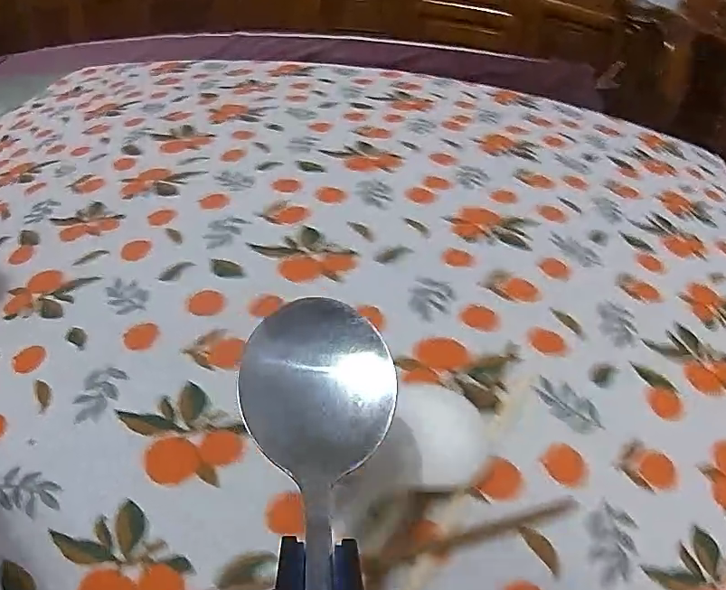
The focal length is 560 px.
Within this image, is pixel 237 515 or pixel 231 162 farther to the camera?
pixel 231 162

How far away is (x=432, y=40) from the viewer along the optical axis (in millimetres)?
1155

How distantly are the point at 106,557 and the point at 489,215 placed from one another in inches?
12.37

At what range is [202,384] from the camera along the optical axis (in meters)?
0.257

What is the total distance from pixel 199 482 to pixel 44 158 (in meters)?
0.410

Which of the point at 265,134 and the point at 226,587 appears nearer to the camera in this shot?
the point at 226,587

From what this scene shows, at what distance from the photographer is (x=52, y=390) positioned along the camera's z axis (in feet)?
0.826

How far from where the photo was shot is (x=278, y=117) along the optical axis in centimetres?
50.7

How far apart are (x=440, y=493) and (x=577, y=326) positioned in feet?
0.454

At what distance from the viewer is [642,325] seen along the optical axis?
30.4 cm

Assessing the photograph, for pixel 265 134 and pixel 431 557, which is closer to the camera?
pixel 431 557

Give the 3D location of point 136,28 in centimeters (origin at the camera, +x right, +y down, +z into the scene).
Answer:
(-58.5, -76.9, 132.4)

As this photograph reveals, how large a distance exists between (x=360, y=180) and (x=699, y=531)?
318mm

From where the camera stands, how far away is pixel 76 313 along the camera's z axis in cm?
29.6

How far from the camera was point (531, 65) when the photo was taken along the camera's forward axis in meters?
1.045

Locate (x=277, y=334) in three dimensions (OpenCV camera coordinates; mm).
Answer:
(-23, 11, 149)

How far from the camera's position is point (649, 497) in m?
0.217

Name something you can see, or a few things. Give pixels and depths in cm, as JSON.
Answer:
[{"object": "orange-print cloth", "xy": [502, 234], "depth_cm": 36.3}, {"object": "metal spoon", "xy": [319, 388], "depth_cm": 14.4}]
